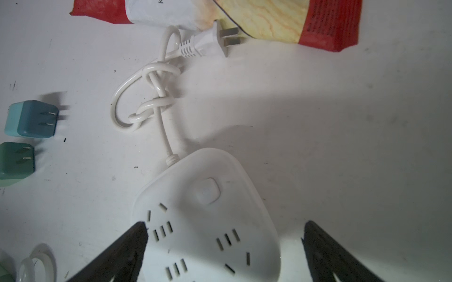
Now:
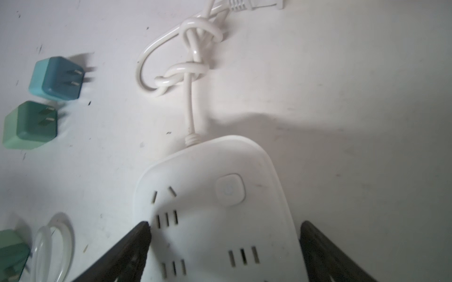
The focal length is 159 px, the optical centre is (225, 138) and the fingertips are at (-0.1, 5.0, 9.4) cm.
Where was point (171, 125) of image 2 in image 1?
[150, 154]
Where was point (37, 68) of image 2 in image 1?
[12, 112]
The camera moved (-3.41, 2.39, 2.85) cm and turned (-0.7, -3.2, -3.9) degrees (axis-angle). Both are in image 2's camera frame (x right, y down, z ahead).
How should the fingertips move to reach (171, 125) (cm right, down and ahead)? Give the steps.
Same point in image 1: (150, 154)
Lens distortion: small, but non-square pixels can throw off triangulation
Depth ≈ 14.0 cm
Right of the camera ≈ -4.7 cm
Down from the camera ≈ -1.0 cm
Offset = (right, down, depth) − fingertips = (-4.7, -1.0, 14.0) − (-0.1, 5.0, 9.4) = (-4.6, -6.0, 4.6) cm
Between the fingers? no
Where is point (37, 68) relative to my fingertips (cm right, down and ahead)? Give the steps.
Same point in image 1: (12, 112)
Lens distortion: small, but non-square pixels can throw off triangulation
Depth ≈ 18.0 cm
Right of the camera ≈ -21.4 cm
Down from the camera ≈ -7.4 cm
Offset = (right, down, depth) − fingertips = (-21.4, -7.4, 18.0) − (-0.1, 5.0, 9.4) = (-21.3, -12.4, 8.6) cm
Between the fingers? no
